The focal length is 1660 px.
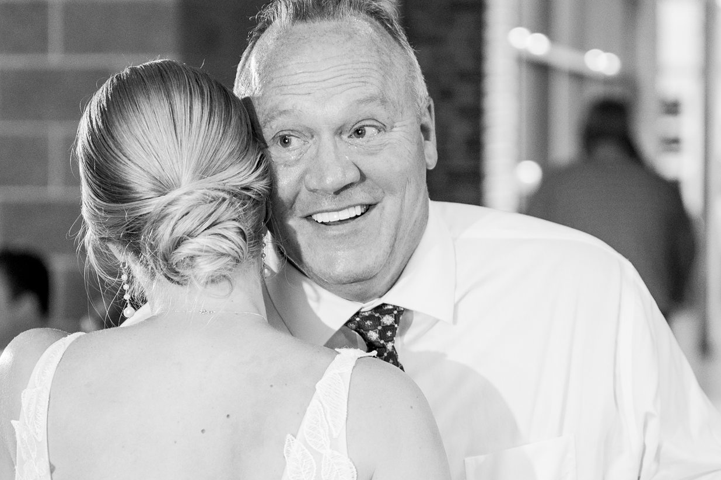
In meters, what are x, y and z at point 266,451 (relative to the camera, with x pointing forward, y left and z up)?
(1.39, 0.08, -0.18)

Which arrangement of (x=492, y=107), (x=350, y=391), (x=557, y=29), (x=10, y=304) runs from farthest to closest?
(x=557, y=29) > (x=492, y=107) > (x=10, y=304) > (x=350, y=391)

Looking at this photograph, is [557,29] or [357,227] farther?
[557,29]

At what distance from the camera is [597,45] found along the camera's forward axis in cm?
1218

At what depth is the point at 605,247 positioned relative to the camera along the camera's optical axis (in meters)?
1.91

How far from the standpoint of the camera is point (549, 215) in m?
6.03

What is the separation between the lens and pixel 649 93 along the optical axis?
1402 centimetres

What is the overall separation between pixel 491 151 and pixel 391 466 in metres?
6.70

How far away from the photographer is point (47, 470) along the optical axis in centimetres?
147

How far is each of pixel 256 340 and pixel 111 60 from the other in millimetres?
4012

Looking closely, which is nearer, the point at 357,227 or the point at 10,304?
the point at 357,227

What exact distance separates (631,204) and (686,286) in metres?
0.42

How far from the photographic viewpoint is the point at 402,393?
4.60ft

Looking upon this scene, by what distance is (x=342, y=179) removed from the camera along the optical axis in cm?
171

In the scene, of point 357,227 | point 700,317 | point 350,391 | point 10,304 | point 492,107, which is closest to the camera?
point 350,391

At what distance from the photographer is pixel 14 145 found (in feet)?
17.8

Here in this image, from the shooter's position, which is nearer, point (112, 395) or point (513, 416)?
point (112, 395)

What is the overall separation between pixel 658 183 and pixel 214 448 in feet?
15.6

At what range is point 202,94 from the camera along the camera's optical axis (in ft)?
4.79

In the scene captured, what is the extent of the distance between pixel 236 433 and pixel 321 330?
456mm

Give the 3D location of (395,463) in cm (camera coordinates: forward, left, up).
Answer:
(138, -3, -19)

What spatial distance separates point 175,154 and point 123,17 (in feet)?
13.1

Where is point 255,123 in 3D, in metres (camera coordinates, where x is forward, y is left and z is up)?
(1.56, 0.10, 0.11)
